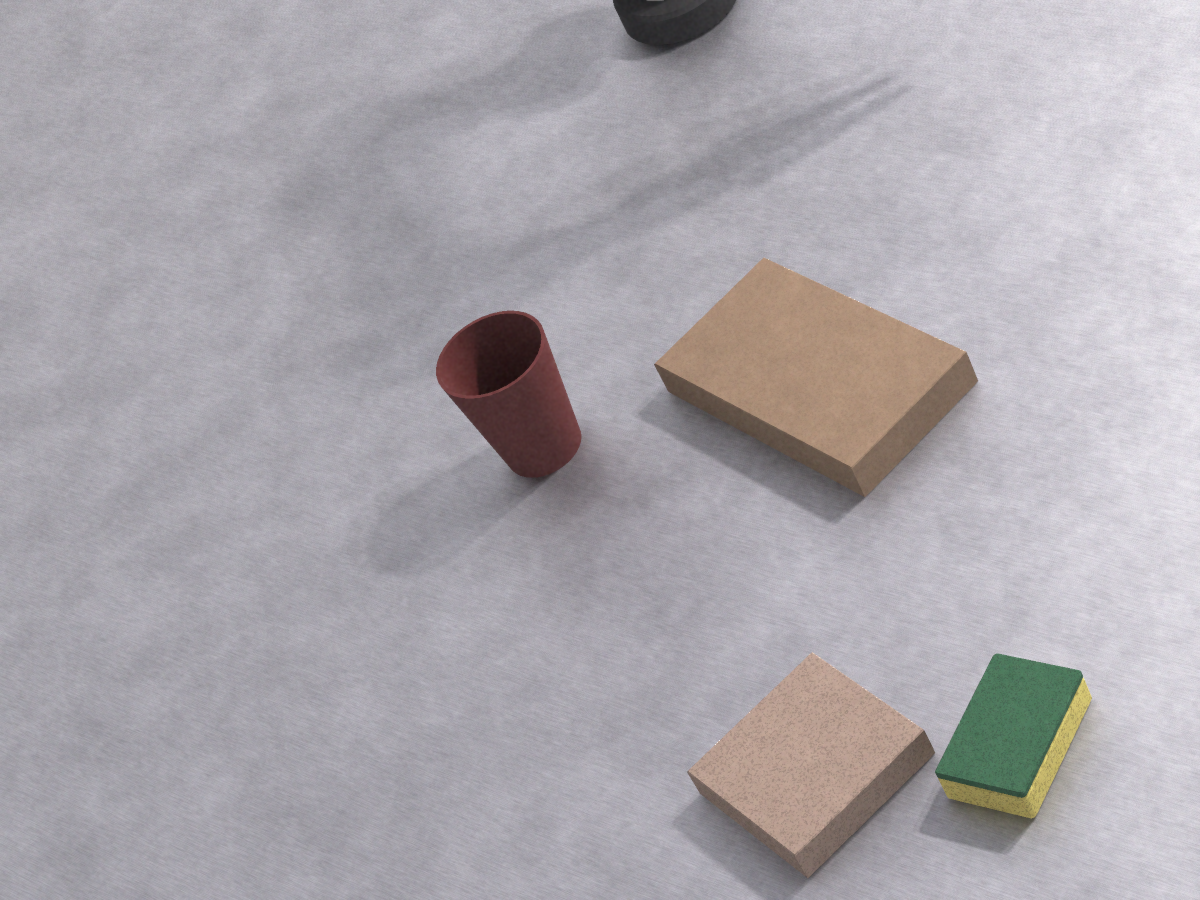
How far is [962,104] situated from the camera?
224.9 cm

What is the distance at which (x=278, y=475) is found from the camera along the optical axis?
2.26 metres

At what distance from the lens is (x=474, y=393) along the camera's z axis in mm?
2139

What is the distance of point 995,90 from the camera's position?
2.25 meters

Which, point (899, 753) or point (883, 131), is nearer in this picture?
point (899, 753)

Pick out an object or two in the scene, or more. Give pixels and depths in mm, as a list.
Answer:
- sponge (1014,735): 1767 mm
- box (817,375): 2051 mm

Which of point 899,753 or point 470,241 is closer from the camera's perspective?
point 899,753

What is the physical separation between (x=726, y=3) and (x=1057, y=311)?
1.785 feet

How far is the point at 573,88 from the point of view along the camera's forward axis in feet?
8.09

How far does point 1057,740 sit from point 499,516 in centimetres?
54.1

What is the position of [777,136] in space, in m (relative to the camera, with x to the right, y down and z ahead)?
(0.151, -0.267, 2.312)

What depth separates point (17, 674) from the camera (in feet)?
7.28

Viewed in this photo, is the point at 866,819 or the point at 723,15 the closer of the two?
the point at 866,819

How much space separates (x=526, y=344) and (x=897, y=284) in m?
0.29

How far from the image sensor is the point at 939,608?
1.90 m

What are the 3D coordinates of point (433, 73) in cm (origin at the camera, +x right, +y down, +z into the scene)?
(-15.7, -35.5, 256.3)

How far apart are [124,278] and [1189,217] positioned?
3.299 ft

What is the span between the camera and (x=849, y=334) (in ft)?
6.78
